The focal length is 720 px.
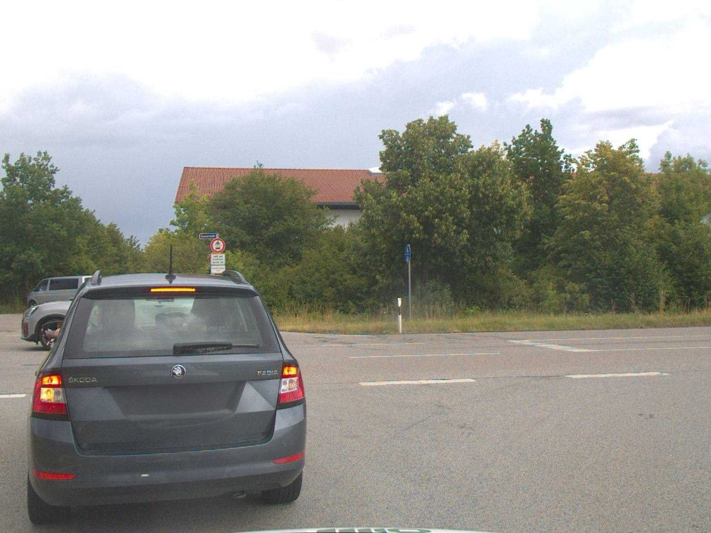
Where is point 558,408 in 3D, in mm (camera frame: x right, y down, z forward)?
(2202, 1474, 7856)

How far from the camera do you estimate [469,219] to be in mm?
29883

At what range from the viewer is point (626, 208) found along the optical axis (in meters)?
35.6

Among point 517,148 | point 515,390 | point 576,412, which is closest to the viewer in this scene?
point 576,412

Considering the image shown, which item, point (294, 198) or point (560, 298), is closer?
point (560, 298)

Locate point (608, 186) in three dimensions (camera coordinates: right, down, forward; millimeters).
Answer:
(11164, -3381, 32006)

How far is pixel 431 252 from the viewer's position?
30.0m

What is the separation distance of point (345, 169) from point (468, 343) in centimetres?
4375

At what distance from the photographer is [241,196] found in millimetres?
36177

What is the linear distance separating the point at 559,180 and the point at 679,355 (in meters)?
26.4

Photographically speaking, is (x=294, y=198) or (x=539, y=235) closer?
(x=294, y=198)

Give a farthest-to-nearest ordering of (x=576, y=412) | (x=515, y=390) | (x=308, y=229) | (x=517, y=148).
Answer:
1. (x=517, y=148)
2. (x=308, y=229)
3. (x=515, y=390)
4. (x=576, y=412)

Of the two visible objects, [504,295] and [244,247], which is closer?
[504,295]

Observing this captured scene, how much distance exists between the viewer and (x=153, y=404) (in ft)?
12.3

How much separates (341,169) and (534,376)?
50206 mm

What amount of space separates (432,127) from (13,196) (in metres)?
25.2

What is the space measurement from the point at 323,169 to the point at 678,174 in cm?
2955

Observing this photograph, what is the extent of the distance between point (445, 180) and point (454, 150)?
194 centimetres

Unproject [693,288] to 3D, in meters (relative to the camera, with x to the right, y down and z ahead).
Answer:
(14.60, 0.89, 31.43)

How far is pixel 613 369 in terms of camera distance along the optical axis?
1101 centimetres

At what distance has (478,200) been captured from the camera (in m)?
30.0

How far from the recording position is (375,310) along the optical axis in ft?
103

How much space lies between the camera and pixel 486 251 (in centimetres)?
3071
